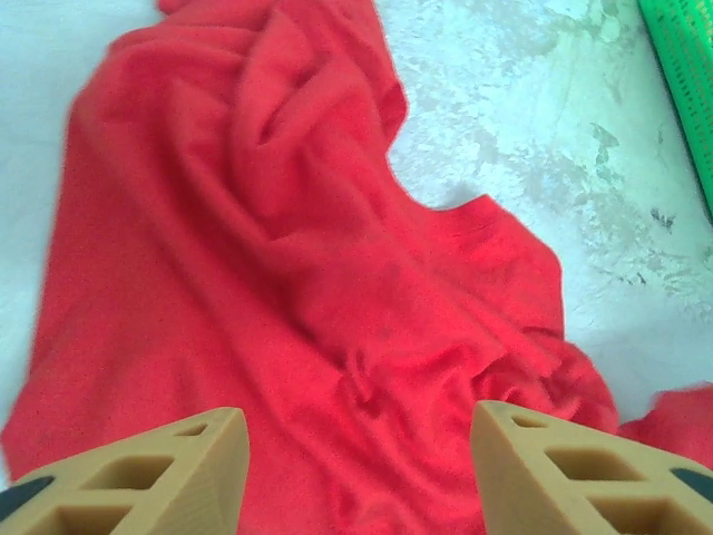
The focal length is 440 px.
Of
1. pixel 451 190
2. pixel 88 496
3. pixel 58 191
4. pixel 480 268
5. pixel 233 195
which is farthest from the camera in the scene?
pixel 451 190

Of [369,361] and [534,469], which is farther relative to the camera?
[369,361]

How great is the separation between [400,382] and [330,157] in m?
0.113

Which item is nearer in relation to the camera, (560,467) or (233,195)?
(560,467)

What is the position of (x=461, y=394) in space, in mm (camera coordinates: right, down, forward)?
(57, 68, 227)

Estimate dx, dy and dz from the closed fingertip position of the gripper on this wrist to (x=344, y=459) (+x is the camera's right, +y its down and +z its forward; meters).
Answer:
(-0.004, 0.060, 0.116)

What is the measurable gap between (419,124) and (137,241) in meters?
0.213

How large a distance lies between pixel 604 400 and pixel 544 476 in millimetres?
271

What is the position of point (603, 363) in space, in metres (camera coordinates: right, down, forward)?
(0.194, 0.077, 0.333)

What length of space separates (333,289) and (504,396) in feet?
0.383

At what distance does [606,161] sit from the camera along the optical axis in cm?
39.2

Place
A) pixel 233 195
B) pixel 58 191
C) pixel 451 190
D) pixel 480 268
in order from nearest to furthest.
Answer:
pixel 233 195
pixel 58 191
pixel 480 268
pixel 451 190

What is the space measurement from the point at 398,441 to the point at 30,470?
0.546ft

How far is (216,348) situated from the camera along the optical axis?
0.204 metres

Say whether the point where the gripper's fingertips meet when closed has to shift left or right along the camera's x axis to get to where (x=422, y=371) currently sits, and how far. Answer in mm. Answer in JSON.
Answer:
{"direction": "right", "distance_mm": 34}

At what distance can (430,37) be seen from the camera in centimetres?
34.9

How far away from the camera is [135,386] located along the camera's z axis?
19.3 cm

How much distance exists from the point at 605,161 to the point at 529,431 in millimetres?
394

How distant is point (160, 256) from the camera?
0.681ft

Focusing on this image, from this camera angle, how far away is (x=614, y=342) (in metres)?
0.342

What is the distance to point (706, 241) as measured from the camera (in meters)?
0.418

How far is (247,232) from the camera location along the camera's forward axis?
19.4 cm

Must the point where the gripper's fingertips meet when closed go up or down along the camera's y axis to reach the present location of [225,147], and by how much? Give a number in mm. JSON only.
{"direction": "up", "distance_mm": 88}

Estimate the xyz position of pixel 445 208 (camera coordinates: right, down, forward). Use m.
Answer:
(0.067, -0.040, 0.313)

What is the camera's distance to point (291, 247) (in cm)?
19.3

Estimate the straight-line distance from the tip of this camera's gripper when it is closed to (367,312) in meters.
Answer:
0.102

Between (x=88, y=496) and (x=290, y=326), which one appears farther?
(x=290, y=326)
